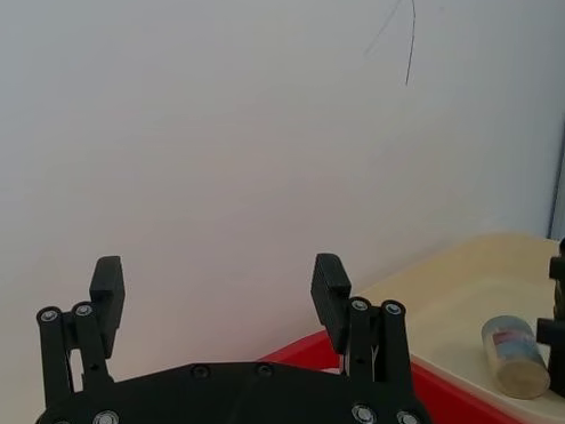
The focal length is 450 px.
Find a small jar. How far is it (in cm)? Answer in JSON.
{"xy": [516, 356], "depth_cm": 44.3}
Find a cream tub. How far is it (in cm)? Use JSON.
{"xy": [453, 294], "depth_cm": 65.0}
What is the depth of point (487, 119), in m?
0.662
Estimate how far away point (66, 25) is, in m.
0.333
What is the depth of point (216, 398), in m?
0.114
